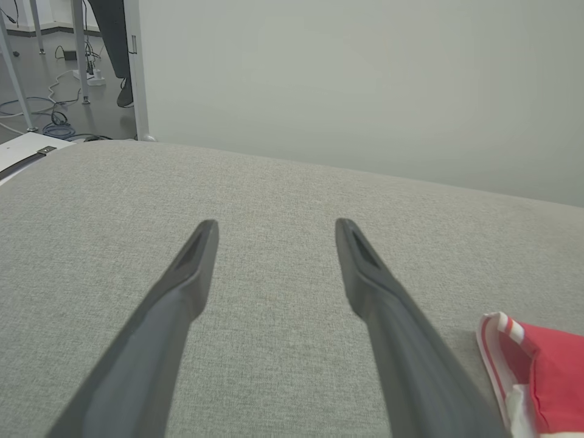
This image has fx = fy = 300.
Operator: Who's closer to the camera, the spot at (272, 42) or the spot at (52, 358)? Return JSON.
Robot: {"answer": "spot at (52, 358)"}
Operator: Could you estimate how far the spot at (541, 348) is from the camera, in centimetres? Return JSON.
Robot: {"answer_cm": 20.8}
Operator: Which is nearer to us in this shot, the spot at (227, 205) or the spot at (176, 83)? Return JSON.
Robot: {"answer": "spot at (227, 205)"}
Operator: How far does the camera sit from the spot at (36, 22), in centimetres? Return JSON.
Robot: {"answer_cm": 184.9}
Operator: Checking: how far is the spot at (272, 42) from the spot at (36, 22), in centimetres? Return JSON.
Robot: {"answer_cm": 247.1}
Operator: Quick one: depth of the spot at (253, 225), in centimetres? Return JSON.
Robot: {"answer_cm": 30.6}
